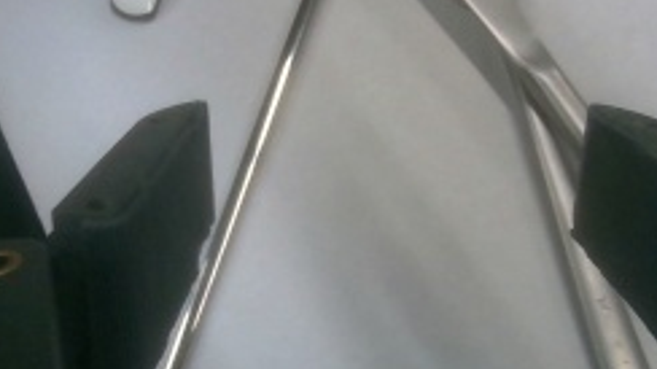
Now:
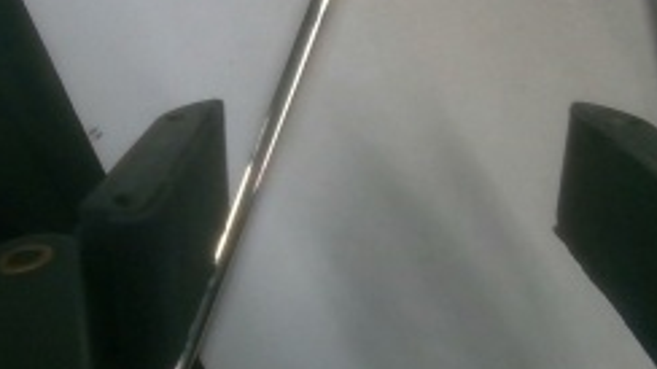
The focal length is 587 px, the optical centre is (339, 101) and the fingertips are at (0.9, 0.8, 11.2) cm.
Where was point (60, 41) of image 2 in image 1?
[43, 189]
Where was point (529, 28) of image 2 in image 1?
[424, 156]
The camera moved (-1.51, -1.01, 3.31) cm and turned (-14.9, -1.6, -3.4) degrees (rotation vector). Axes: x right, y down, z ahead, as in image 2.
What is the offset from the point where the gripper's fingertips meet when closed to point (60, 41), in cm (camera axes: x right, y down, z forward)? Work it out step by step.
In image 1: (43, 189)
Lens distortion: small
Without the rotation = (43, 189) rotated by (14.9, 1.6, 3.4) degrees = (64, 18)
Parallax in y = 18 - 41 = -23 px
Pixels from centre = 18 - 101 = -83 px
Depth = (focal length * move down - pixels from centre * move ahead) / parallax = (587 * (-1.01) - (-83) * 3.31) / (-23) = (-592.87 - (-274.73)) / (-23) = -318.14 / (-23) = 13.8 cm
Right of the camera = (x - centre x) * depth / focal length = (60 - 339) * 13.8 / 587 = -6.6 cm
Down from the camera = (y - centre y) * depth / focal length = (41 - 101) * 13.8 / 587 = -1.4 cm
From the fingertips = (right, down, depth) - fingertips = (-6.6, -1.4, 13.8) - (0.9, 0.8, 11.2) = (-7.5, -2.2, 2.6) cm
Is that point where the fingertips would close? no
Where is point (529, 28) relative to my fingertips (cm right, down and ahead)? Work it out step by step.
In image 1: (424, 156)
Lens distortion: small
Without the rotation = (424, 156) rotated by (14.9, 1.6, 3.4) degrees = (443, 8)
Parallax in x = 443 - 529 = -86 px
Pixels from centre = 443 - 339 = 104 px
Depth = (focal length * move right - pixels from centre * move ahead) / parallax = (587 * (-1.51) - 104 * 3.31) / (-86) = (-886.37 - 344.24) / (-86) = -1230.61 / (-86) = 14.3 cm
Right of the camera = (x - centre x) * depth / focal length = (529 - 339) * 14.3 / 587 = 4.6 cm
Down from the camera = (y - centre y) * depth / focal length = (28 - 101) * 14.3 / 587 = -1.8 cm
From the fingertips = (right, down, depth) - fingertips = (4.6, -1.8, 14.3) - (0.9, 0.8, 11.2) = (3.7, -2.6, 3.1) cm
Is that point where the fingertips would close? no
